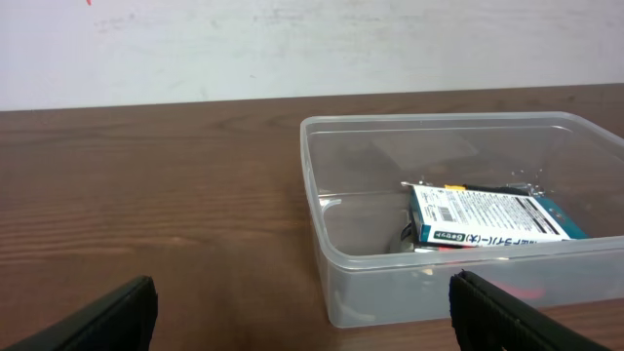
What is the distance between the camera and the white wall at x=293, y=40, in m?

The white wall at x=293, y=40 is at a depth of 0.544 m.

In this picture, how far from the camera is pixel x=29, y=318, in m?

From the viewpoint of this photo, pixel x=29, y=318 is 0.244 m away.

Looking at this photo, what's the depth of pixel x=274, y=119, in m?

The z-distance from the camera to pixel x=274, y=119 is 0.528 m.

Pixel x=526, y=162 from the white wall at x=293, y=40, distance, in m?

From pixel x=526, y=162 to the white wall at x=293, y=40 it is 0.398 m.

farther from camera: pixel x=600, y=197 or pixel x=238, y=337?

Of pixel x=600, y=197 and pixel x=238, y=337, the camera is farther from pixel x=600, y=197.

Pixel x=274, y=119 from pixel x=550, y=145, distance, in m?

The segment joining pixel x=274, y=119 and pixel x=550, y=145 has a length of 0.382 m.

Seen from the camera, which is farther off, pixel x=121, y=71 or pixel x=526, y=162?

Between pixel x=121, y=71 and pixel x=526, y=162, the more distant from the lens is pixel x=121, y=71.

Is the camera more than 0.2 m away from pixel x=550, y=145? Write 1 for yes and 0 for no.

1

